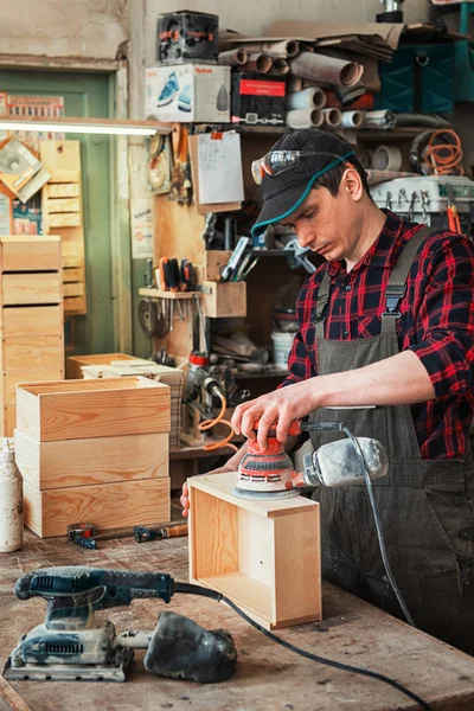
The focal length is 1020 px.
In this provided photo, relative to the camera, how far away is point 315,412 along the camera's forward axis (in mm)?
2654

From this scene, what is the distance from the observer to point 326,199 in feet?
8.02

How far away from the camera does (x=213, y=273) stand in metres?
4.80

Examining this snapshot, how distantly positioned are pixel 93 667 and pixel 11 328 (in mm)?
2880

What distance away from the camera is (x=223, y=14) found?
5195 mm

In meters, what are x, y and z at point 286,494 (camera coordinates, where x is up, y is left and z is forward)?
(-0.29, -0.10, 2.17)

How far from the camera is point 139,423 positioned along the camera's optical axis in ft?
9.73

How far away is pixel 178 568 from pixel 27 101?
330 cm

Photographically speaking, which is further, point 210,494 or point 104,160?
point 104,160

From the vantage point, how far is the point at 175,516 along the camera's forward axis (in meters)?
3.10

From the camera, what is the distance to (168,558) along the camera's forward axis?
102 inches

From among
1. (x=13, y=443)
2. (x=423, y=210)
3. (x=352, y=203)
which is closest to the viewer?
(x=352, y=203)

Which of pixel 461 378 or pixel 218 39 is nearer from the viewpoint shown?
pixel 461 378

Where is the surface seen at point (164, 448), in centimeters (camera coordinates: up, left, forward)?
(-28, 22, 303)

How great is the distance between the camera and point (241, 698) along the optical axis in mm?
1773

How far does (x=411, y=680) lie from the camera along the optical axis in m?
1.82

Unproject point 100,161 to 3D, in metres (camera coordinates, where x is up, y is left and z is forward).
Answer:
(1.01, 0.71, 5.33)

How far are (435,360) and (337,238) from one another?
20.1 inches

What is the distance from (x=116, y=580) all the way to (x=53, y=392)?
1124 mm

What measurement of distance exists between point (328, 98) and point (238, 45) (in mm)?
510

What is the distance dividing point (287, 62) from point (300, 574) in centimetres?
330

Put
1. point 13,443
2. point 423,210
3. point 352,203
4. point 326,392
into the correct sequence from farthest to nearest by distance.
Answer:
point 423,210 → point 13,443 → point 352,203 → point 326,392
